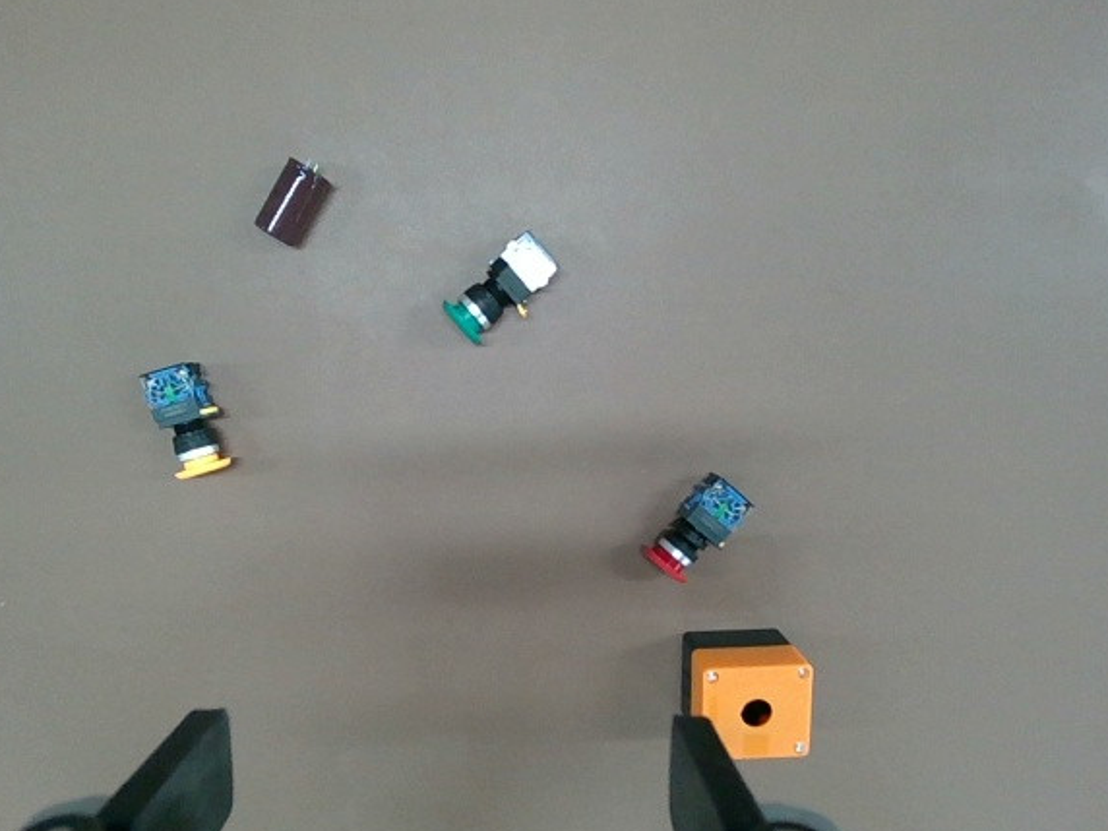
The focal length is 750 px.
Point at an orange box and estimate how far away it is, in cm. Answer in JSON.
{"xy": [748, 678], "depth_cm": 52.2}
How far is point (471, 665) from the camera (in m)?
0.585
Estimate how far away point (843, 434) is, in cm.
55.1
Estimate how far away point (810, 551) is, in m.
0.568
